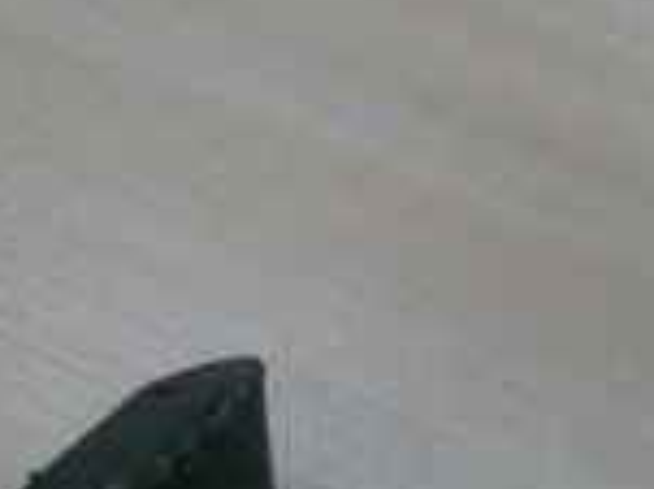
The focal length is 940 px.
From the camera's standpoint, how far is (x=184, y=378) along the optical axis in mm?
87

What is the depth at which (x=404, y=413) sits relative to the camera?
0.111 m

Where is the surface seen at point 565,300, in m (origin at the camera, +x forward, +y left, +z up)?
(0.115, -0.030, -0.007)

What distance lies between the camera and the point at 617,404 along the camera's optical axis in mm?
106

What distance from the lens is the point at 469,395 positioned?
11.0 cm

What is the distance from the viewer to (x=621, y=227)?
11.9cm

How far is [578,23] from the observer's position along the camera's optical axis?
0.141 m

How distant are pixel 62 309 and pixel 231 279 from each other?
0.021m

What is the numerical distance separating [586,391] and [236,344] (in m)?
0.043

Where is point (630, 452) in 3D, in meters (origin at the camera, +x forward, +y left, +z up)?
(0.102, -0.034, -0.024)

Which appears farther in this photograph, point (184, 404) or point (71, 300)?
point (71, 300)

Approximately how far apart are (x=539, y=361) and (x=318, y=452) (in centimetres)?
2.8

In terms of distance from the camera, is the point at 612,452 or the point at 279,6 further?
the point at 279,6

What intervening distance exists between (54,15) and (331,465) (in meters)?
0.088

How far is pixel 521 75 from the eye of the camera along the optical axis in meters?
0.137

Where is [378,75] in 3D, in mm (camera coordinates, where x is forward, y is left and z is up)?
(142, -8, 24)

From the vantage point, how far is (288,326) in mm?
121

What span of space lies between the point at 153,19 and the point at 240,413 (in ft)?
0.294

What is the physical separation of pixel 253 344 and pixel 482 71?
0.053 meters

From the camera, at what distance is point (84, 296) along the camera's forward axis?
0.424 feet

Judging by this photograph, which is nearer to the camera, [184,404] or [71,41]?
[184,404]

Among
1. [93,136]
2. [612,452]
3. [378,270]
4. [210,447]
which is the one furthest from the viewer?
[93,136]

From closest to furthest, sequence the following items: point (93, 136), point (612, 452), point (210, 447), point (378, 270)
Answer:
1. point (210, 447)
2. point (612, 452)
3. point (378, 270)
4. point (93, 136)
